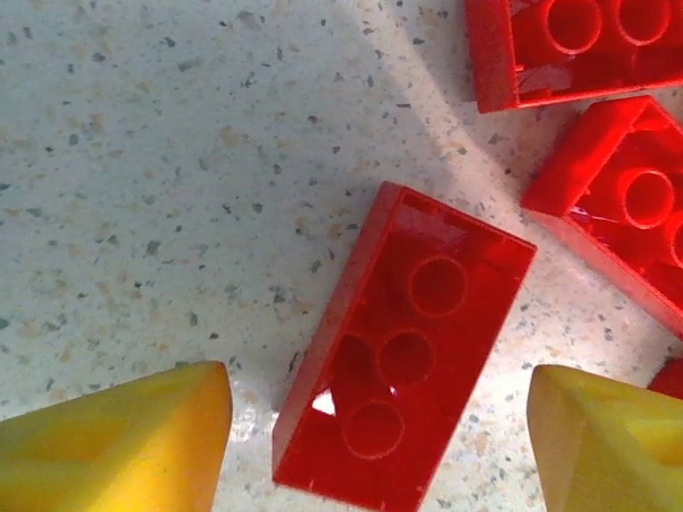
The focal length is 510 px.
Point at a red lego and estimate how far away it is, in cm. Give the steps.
Pixel: (430, 279)
Endpoints: (333, 497), (461, 212)
Size in pixels = sqrt((461 - 333)^2 + (497 - 212)^2) = 312 px
Real size ≈ 6.5 cm
Distance = focal length * real size / size in pixels = 510 * 6.5 / 312 = 10.6 cm
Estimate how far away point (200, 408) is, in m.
0.080
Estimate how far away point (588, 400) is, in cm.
7.4
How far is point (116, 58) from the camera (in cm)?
10.7
